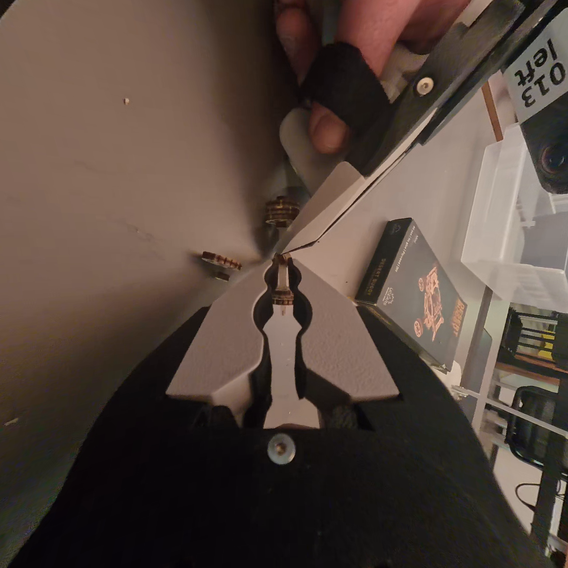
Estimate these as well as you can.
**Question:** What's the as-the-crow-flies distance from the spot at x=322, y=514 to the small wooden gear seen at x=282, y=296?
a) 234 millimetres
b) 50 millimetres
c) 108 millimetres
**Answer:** c

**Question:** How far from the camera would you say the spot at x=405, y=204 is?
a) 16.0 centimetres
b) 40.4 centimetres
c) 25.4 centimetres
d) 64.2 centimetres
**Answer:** c

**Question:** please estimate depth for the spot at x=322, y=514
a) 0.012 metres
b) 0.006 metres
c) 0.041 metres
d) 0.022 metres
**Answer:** c

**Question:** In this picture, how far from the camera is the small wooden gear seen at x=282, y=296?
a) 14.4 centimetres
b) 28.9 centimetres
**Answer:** a

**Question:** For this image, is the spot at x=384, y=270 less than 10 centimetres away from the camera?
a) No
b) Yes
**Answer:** a

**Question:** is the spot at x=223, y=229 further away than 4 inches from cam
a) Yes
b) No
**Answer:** a

